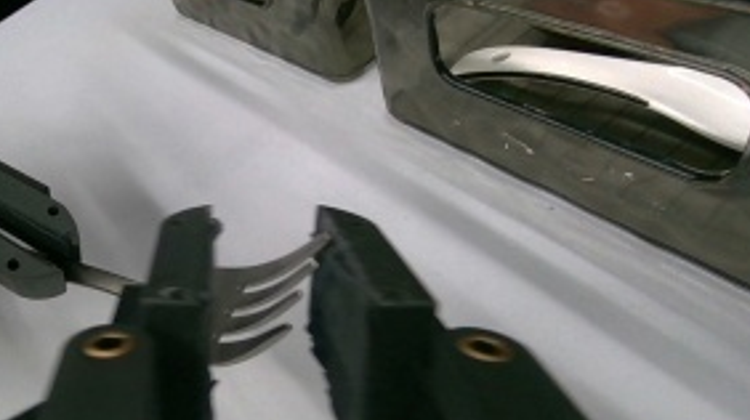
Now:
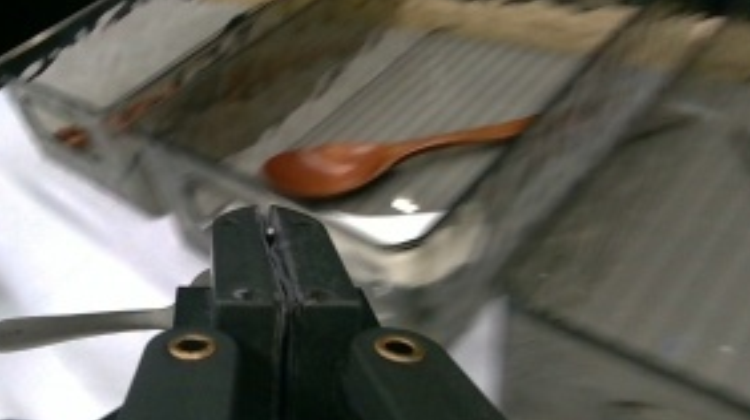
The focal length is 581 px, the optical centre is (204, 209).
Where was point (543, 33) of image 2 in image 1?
out of view
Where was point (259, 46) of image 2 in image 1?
out of view
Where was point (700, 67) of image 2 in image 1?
out of view
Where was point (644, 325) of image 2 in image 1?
out of view
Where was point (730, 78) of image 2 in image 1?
out of view
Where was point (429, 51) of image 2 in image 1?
out of view
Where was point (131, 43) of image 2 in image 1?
out of view
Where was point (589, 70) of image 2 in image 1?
out of view
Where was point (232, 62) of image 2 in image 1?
out of view
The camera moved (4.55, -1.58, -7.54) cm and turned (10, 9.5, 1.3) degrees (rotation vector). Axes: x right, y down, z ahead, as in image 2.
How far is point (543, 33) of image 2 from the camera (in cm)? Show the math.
Same point in image 1: out of view, so can't triangulate
Estimated depth ≈ 35.3 cm
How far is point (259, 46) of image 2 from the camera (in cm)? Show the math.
Same point in image 1: out of view, so can't triangulate
Estimated depth ≈ 32.1 cm
